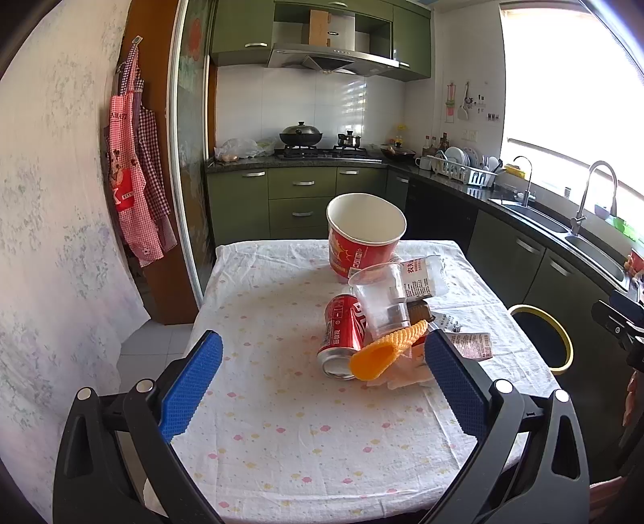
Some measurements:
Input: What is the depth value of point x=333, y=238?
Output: 39.0 cm
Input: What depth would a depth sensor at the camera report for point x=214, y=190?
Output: 145.9 cm
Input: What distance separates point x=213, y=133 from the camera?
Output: 163.7 cm
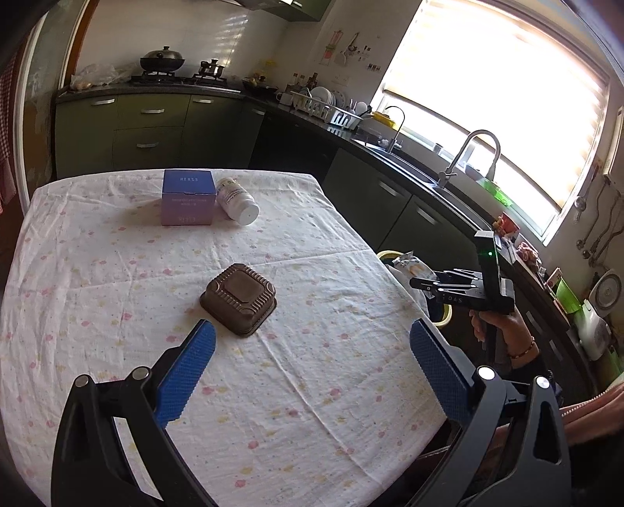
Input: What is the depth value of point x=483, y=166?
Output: 106.5 cm
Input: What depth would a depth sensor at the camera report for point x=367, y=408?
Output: 21.1 cm
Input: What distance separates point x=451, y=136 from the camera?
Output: 113.9 cm
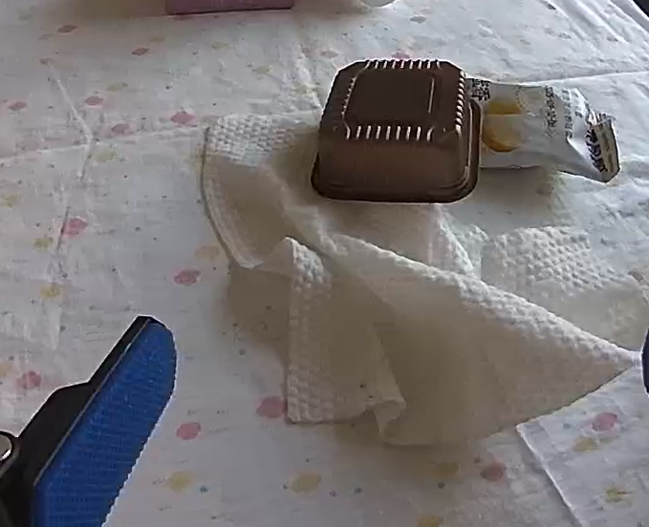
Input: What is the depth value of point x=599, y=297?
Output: 19.1 cm
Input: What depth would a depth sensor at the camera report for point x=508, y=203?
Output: 26.0 cm
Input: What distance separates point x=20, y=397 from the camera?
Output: 18.7 cm
